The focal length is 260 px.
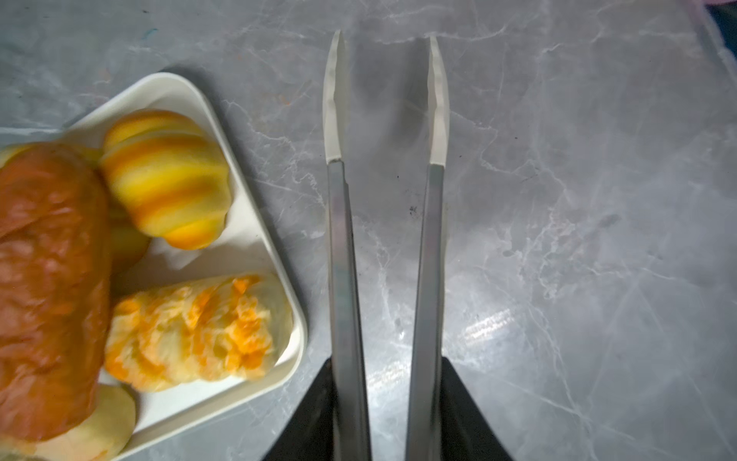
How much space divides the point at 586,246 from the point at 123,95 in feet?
1.080

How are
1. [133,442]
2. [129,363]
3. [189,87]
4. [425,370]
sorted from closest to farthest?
[425,370] → [129,363] → [189,87] → [133,442]

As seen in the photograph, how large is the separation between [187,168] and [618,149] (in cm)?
26.6

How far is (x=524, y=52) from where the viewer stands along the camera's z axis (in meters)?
0.166

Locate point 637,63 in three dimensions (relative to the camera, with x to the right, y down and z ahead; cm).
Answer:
(15.5, -9.3, 15.9)

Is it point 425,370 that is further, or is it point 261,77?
point 261,77

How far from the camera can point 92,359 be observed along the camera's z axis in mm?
146

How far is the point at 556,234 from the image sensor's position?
168mm

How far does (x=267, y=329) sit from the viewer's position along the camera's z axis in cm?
15.2

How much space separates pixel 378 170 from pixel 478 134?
7.0 cm

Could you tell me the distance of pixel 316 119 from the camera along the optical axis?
0.182 meters

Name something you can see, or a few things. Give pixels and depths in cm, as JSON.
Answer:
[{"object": "table", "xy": [490, 327], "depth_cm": 17.4}]

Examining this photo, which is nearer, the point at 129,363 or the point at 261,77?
the point at 129,363

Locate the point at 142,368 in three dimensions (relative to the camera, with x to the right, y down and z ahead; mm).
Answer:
(-142, 80, 151)

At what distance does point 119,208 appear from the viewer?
0.498ft

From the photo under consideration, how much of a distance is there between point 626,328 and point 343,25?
26.4cm

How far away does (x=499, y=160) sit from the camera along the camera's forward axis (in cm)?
17.0

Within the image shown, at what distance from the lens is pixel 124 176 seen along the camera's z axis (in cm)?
14.2
